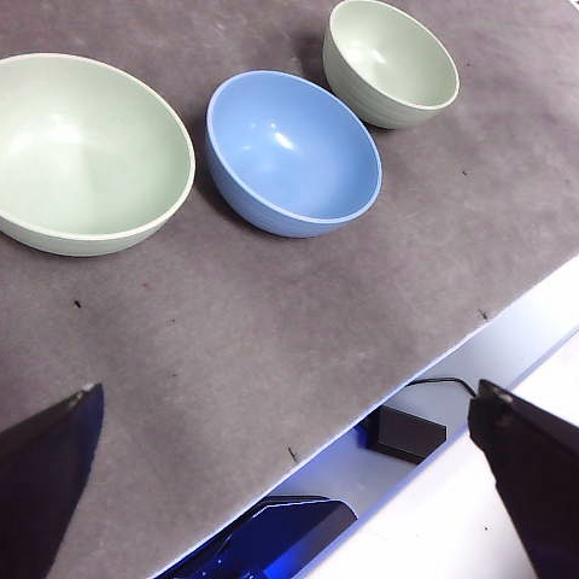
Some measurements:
**How long is a straight line from the fingertips to the blue bowl near 293,151?**
36.2 centimetres

